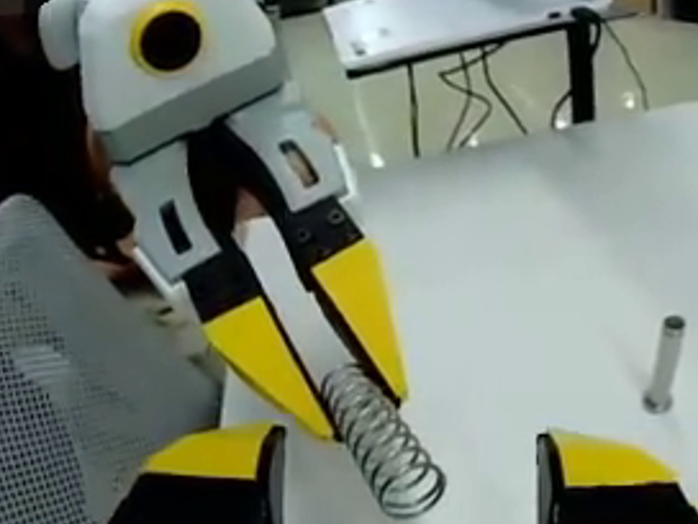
### Nearer to camera: point (x=160, y=119), or point (x=499, y=515)?
Point (x=160, y=119)

### Give the depth of point (x=83, y=24) relative to the camera.
0.158 m

### I'd like to know which is nearer the camera: point (x=309, y=312) or point (x=455, y=209).
Point (x=309, y=312)

### Let me know the depth of point (x=314, y=345).
0.353 m

### Need depth of point (x=229, y=119) from the camera.
0.205 m

